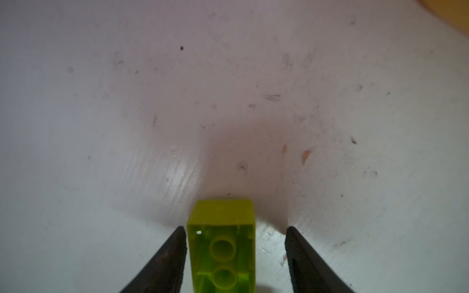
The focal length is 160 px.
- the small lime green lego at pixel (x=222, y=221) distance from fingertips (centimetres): 2.4
